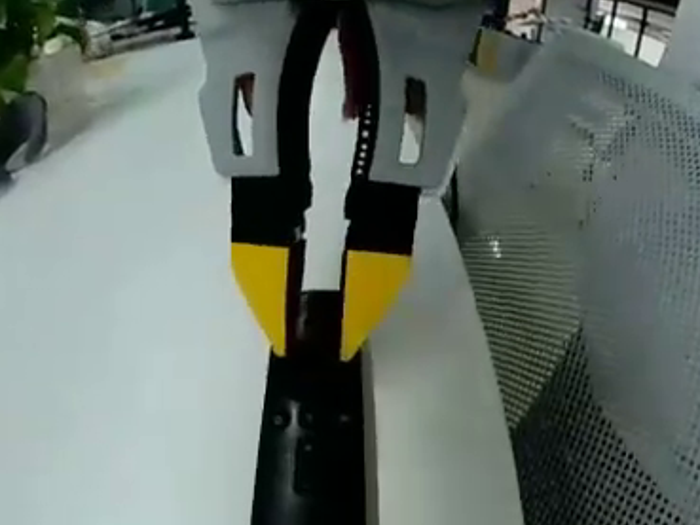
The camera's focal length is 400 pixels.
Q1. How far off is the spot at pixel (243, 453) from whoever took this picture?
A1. 13.4 centimetres

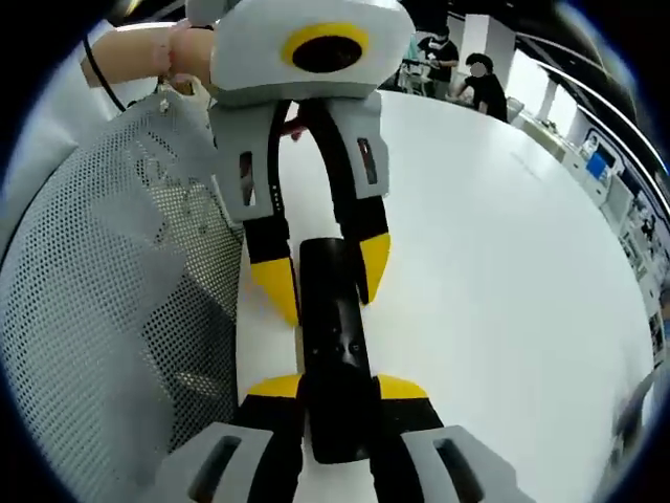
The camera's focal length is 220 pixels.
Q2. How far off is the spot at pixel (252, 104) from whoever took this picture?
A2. 8.1 centimetres

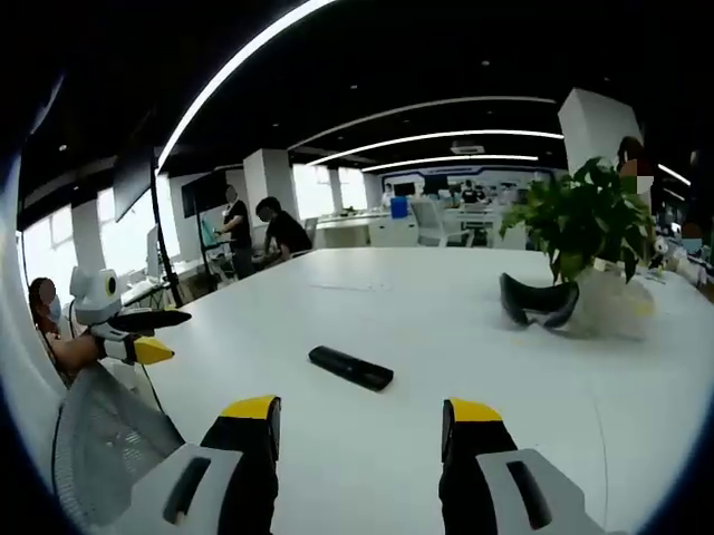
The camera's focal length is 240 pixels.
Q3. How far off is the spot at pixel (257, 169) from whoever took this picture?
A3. 336.5 centimetres

